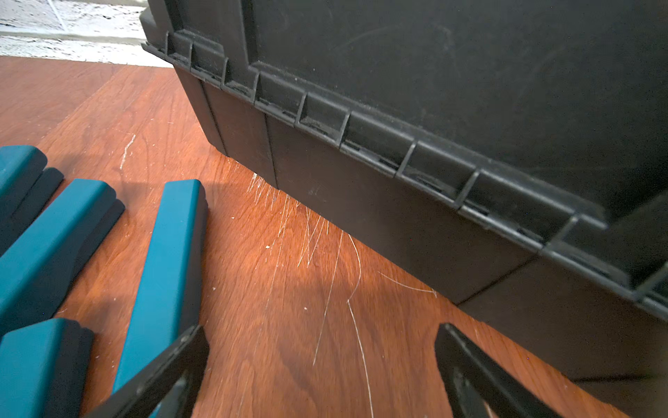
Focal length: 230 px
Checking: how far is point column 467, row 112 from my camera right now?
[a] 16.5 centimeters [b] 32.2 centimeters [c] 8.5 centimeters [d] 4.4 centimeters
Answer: c
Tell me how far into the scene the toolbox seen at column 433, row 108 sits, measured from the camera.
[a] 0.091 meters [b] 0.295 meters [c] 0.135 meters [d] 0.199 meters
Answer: a
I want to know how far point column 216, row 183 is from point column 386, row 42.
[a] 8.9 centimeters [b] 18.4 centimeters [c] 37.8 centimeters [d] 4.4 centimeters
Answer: b
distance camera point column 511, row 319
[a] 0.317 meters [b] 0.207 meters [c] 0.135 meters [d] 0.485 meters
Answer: c
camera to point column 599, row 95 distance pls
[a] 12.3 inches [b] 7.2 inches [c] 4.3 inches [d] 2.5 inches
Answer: d
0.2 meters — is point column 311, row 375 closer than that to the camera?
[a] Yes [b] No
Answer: a
